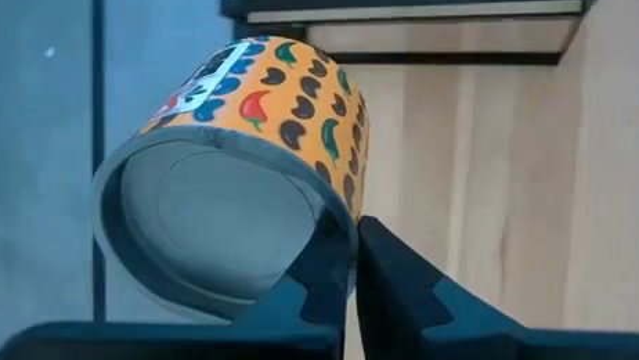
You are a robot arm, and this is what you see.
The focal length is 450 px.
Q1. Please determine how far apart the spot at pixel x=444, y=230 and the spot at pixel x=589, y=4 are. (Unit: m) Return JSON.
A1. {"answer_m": 0.236}

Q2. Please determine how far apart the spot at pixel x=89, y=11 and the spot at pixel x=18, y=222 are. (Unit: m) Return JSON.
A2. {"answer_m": 0.989}

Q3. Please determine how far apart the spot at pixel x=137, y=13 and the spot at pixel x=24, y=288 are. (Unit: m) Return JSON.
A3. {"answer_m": 1.335}

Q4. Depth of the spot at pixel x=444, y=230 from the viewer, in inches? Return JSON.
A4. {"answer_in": 16.1}

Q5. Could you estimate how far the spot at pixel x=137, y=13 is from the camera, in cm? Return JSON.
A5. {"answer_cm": 160.5}

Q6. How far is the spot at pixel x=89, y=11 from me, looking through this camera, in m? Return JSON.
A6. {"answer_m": 1.703}

